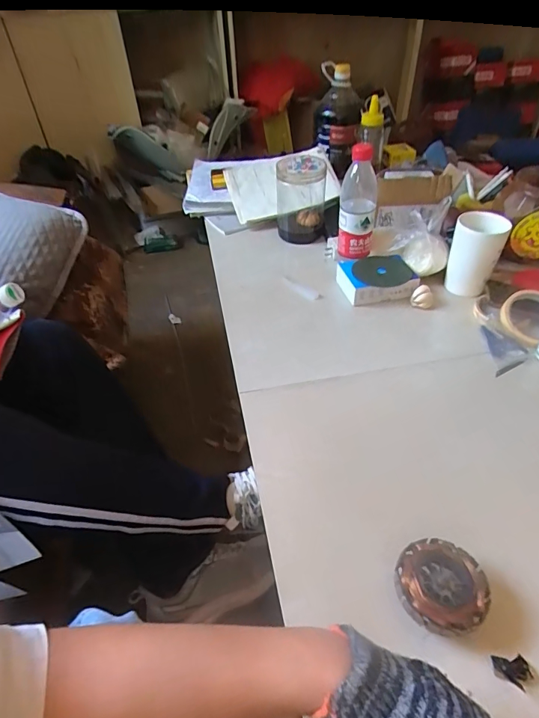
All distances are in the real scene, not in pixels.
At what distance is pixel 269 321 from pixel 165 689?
1.735ft

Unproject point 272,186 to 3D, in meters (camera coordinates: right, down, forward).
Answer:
(0.008, -0.388, 0.961)

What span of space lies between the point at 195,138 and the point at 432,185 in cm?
83.9

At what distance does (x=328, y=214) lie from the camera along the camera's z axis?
2.917 ft

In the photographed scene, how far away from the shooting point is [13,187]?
38.01 inches

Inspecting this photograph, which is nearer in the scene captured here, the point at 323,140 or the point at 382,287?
the point at 382,287

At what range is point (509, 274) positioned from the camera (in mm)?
785

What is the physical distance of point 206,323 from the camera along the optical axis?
51.21 inches

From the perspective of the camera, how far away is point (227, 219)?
991mm

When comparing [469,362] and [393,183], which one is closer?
[469,362]

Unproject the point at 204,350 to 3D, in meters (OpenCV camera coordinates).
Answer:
(-0.183, -0.024, 1.204)

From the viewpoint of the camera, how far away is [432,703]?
0.769 feet

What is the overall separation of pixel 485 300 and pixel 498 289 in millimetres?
102

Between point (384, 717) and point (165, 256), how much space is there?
5.115 ft

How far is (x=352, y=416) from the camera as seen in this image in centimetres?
55.1

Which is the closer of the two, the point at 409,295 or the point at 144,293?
the point at 409,295

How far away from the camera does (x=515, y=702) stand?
0.334m

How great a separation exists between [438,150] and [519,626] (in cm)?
91.6

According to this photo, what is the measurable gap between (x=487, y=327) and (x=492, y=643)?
439 millimetres

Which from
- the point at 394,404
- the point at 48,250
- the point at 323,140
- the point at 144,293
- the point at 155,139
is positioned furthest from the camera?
the point at 144,293

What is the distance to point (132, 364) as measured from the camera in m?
1.147

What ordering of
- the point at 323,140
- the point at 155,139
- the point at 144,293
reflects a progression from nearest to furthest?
the point at 323,140 < the point at 155,139 < the point at 144,293

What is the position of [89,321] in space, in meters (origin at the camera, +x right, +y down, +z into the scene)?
(-0.368, -0.077, 0.873)
